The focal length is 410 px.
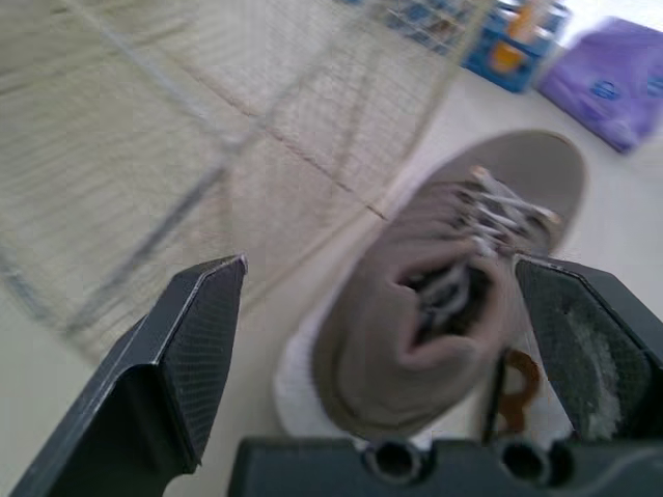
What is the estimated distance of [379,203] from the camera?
294 mm

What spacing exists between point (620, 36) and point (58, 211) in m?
0.472

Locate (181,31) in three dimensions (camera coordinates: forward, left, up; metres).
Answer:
(0.346, 0.129, 0.186)

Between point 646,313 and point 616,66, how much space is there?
0.396 m

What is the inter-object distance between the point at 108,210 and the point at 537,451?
26.9 cm

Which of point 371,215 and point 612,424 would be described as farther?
point 371,215

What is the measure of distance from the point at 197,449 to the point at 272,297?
17.0 cm

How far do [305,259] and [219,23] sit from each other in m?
0.248

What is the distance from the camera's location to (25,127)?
27.3cm

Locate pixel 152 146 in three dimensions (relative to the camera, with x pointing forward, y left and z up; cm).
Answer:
(28.3, 12.6, 7.1)

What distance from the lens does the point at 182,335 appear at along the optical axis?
6.7 cm

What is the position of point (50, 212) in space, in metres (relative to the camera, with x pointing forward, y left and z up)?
(0.246, 0.172, 0.022)

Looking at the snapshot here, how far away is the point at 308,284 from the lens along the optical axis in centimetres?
25.0

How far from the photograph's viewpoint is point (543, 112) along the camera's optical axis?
0.395 m

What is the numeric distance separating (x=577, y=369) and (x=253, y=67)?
336 mm

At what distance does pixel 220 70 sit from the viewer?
331 millimetres

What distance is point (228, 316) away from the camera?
0.091 m

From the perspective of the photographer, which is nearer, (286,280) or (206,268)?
(206,268)

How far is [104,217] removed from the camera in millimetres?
252

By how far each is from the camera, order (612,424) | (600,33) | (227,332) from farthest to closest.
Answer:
(600,33), (227,332), (612,424)

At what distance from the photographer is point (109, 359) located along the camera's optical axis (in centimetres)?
6.0

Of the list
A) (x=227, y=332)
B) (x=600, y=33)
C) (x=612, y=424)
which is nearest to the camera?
(x=612, y=424)

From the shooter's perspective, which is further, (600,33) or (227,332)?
(600,33)
